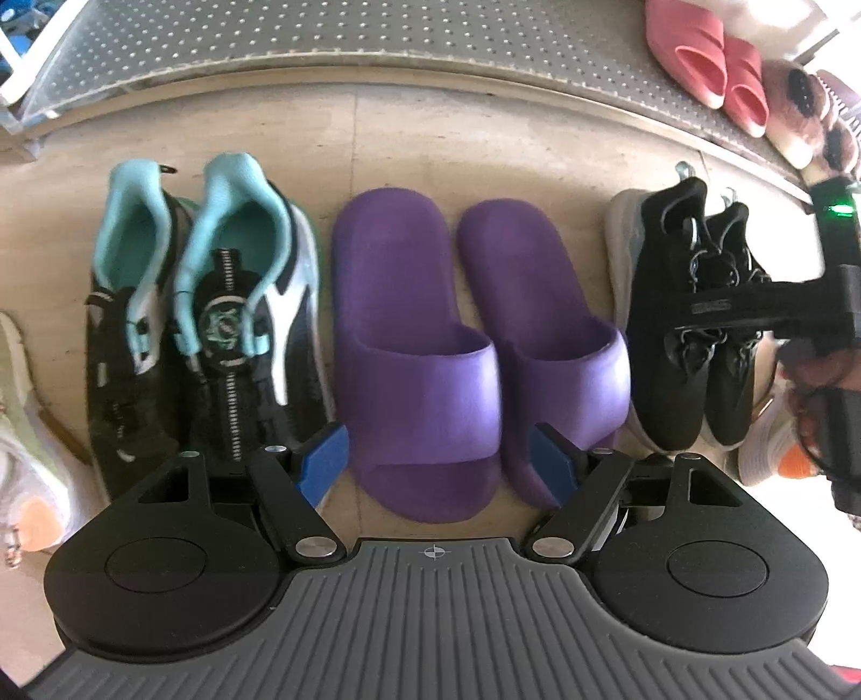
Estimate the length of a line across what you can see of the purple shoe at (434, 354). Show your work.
True size ≈ 10.4 cm
Edge pixels: (335, 358), (495, 352)
Apparent size = √((495 - 335)² + (358 - 352)²) = 160 px
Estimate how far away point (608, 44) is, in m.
0.356
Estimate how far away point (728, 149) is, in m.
0.396
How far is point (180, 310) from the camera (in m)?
0.184
